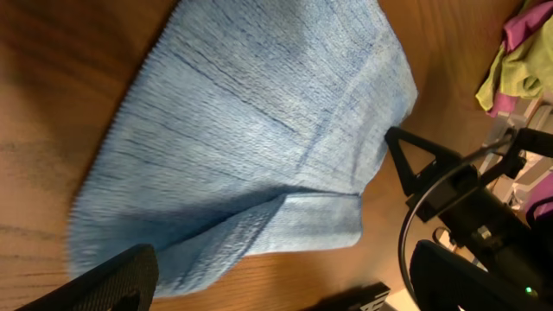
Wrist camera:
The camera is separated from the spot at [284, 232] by 10 inches.
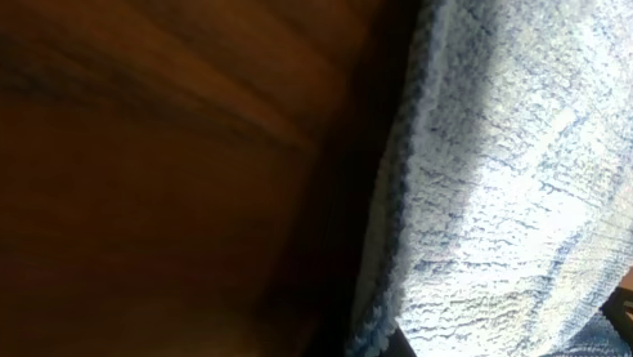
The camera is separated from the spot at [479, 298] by 5 inches.
